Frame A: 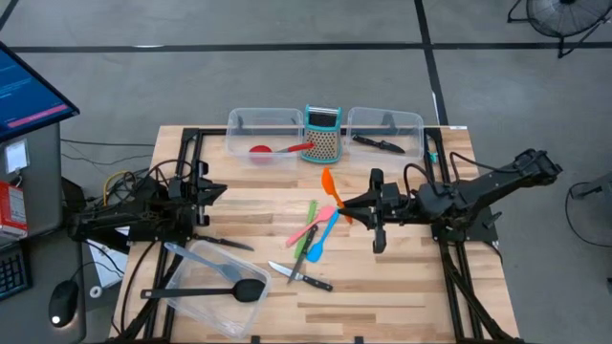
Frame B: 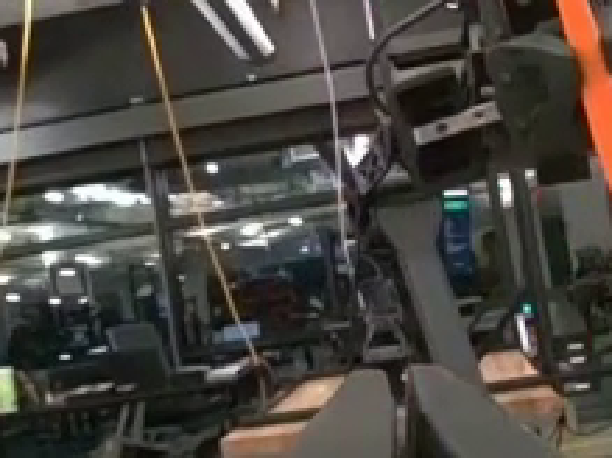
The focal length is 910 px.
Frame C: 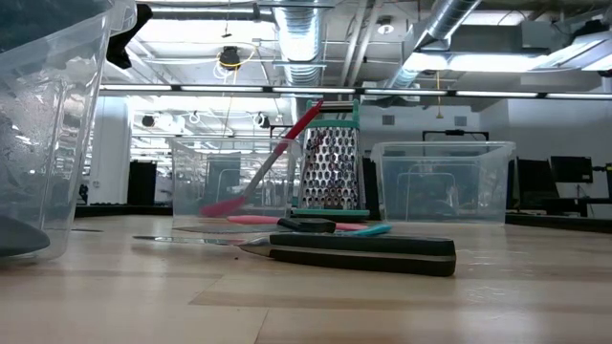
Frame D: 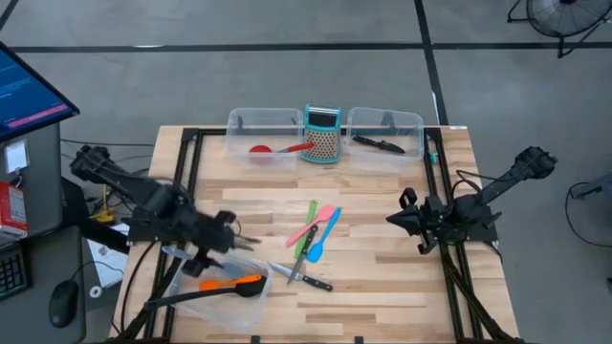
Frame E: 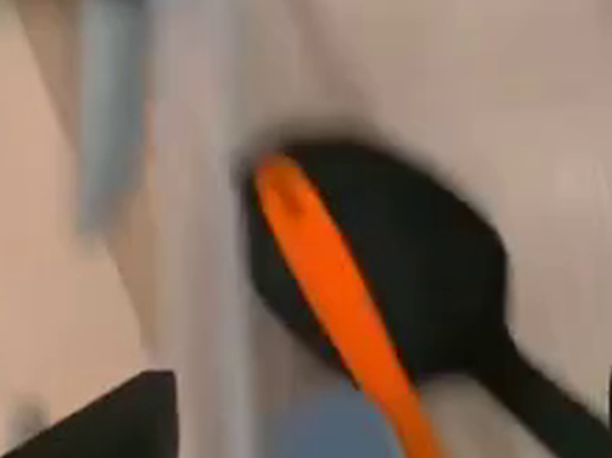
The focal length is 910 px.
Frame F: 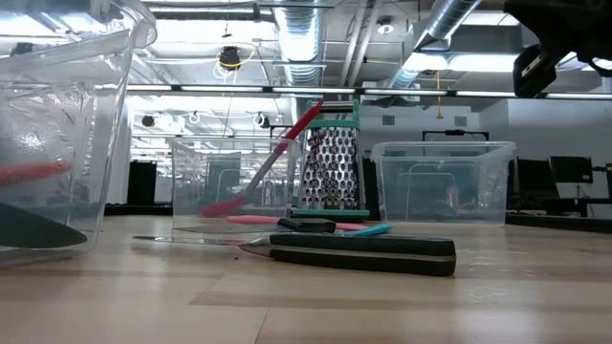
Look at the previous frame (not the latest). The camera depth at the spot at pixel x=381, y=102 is thirty-four centimetres.
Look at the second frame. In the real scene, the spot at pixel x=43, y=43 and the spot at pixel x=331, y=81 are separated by one hundred seventy-five centimetres, point to point.
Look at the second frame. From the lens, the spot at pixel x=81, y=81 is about five hundred forty-four centimetres away.
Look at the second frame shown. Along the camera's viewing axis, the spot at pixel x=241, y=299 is five hundred eighteen centimetres out.
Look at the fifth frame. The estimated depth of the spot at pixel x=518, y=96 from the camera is thirty-five centimetres.
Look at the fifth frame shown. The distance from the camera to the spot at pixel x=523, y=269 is thirty-three centimetres.
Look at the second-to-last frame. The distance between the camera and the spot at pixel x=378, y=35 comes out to thirty-five centimetres.
